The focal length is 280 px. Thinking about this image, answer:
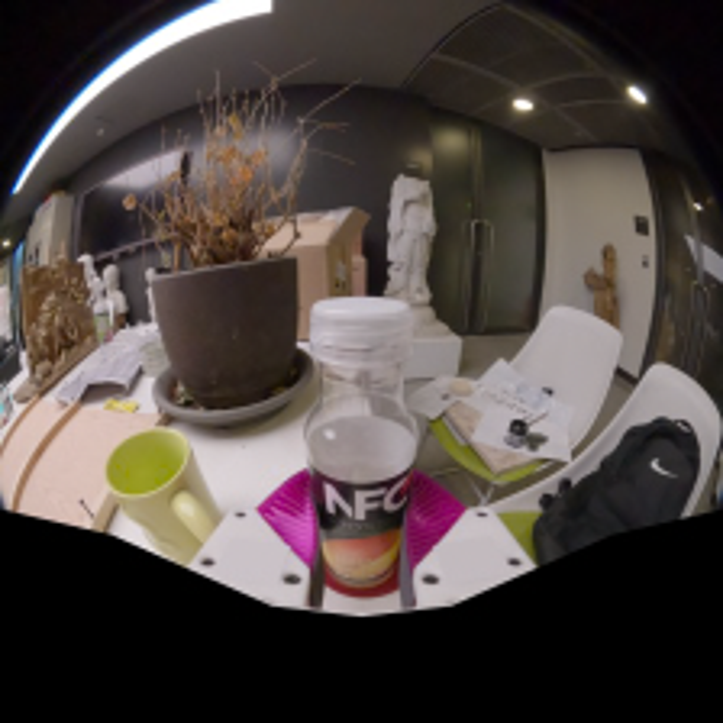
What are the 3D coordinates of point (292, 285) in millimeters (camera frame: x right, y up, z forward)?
(-96, 100, 363)

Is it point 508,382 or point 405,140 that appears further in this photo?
point 405,140

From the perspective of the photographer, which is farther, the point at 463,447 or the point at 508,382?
the point at 508,382

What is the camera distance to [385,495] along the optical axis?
0.10 metres

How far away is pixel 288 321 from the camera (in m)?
0.37

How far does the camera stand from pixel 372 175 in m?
2.17

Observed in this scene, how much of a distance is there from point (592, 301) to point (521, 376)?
2.56 metres

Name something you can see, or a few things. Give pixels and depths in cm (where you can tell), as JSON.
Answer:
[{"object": "white statue", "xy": [411, 234], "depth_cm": 187.1}, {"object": "yellow-green cup", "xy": [146, 482], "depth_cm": 16.6}, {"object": "dry plant", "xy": [227, 314], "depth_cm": 29.4}, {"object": "white table", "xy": [256, 459], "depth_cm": 28.6}, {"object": "black bag", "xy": [640, 492]}, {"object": "clear NFC bottle", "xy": [363, 453]}]

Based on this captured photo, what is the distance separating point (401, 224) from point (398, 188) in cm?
29.3

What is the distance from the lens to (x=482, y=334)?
321.6cm

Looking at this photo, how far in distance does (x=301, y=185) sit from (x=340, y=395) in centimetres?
253.7

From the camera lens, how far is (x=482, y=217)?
2622 millimetres

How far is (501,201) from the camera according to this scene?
2.57 m

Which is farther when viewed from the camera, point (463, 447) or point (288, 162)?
point (288, 162)

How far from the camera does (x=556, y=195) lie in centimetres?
241.9

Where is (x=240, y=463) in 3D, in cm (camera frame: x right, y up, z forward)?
(-13.6, -11.4, 27.7)

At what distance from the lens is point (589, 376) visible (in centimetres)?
69.3

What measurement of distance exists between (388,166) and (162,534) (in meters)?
2.83
